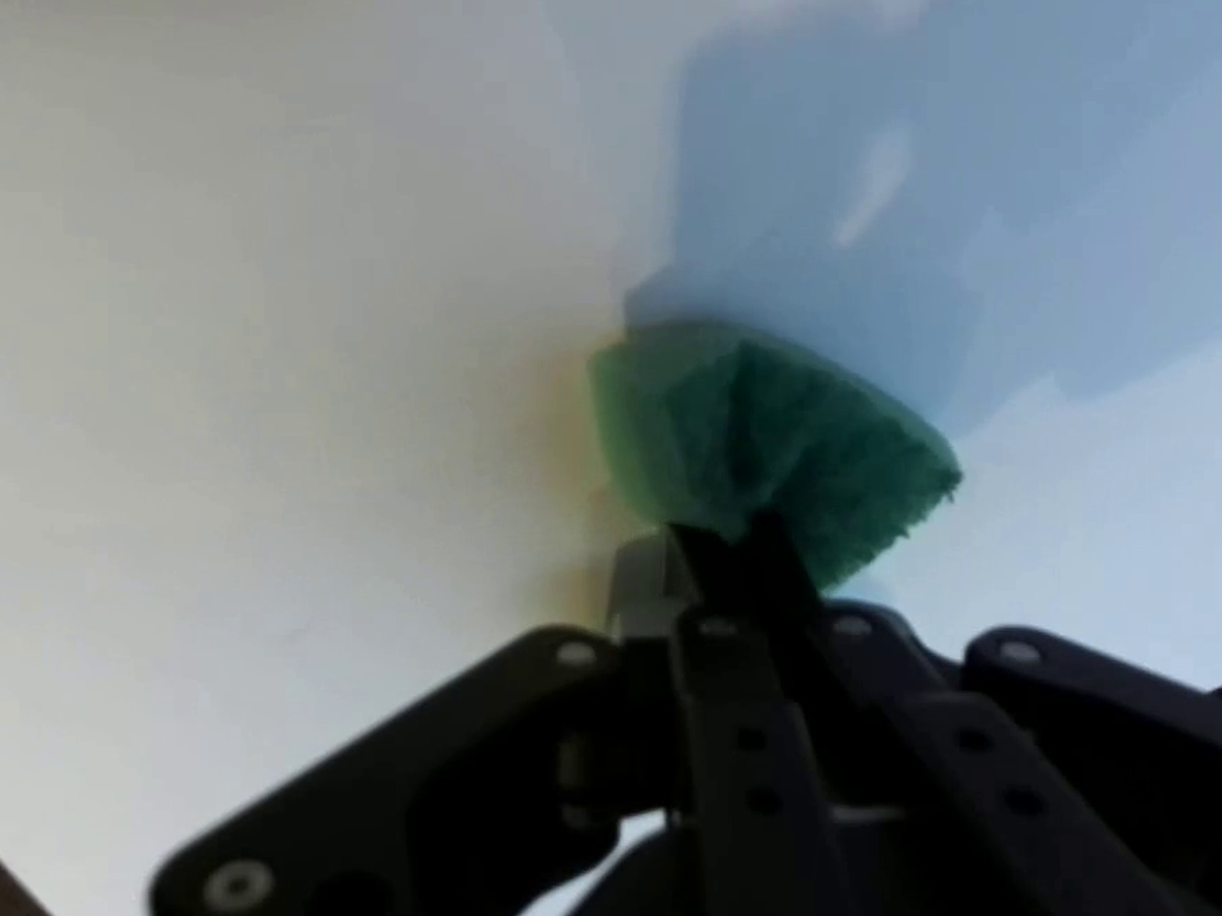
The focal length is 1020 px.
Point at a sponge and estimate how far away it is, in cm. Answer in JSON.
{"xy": [861, 449], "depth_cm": 15.9}
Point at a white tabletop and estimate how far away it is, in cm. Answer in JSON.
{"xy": [195, 385], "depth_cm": 16.3}
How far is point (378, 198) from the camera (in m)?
0.154
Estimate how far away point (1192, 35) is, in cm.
15.6
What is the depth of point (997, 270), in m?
0.167
